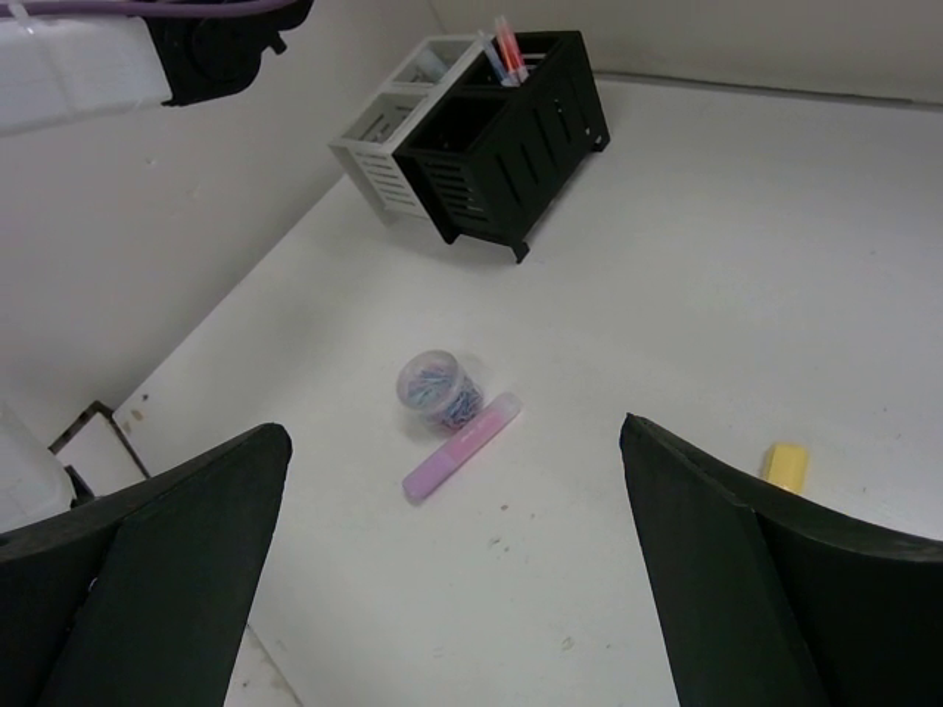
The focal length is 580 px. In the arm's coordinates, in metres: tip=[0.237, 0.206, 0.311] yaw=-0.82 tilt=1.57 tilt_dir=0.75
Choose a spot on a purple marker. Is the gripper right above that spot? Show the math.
Purple marker: pixel (503, 411)
Spot straight below the gripper: (649, 666)
Error right in the image ≈ -0.082 m
Error up in the image ≈ 0.200 m
Image right, in the arm's axes = (cos(yaw), sin(yaw)) = (cos(-0.82), sin(-0.82)) = (0.682, -0.731)
Image up, in the arm's axes = (-sin(yaw), cos(yaw)) = (0.731, 0.682)
Move = error right × image right + error up × image up = -0.082 × (0.682, -0.731) + 0.200 × (0.731, 0.682) = (0.090, 0.196) m
Goal = tip + move = (0.237, 0.206) + (0.090, 0.196) = (0.327, 0.402) m
Length of the move = √(0.090² + 0.196²) = 0.216 m
Lined up (within 0.02 m)? 0.216 ≥ 0.02, so no
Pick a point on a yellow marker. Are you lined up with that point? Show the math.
Yellow marker: pixel (787, 460)
Spot straight below the gripper: (649, 666)
Error right in the image ≈ 0.113 m
Error up in the image ≈ 0.107 m
Image right, in the arm's axes = (cos(yaw), sin(yaw)) = (cos(-0.82), sin(-0.82)) = (0.682, -0.731)
Image up, in the arm's axes = (-sin(yaw), cos(yaw)) = (0.731, 0.682)
Move = error right × image right + error up × image up = 0.113 × (0.682, -0.731) + 0.107 × (0.731, 0.682) = (0.155, -0.010) m
Goal = tip + move = (0.237, 0.206) + (0.155, -0.010) = (0.392, 0.196) m
Length of the move = √(0.155² + (-0.010)²) = 0.155 m
Lined up (within 0.02 m)? 0.155 ≥ 0.02, so no
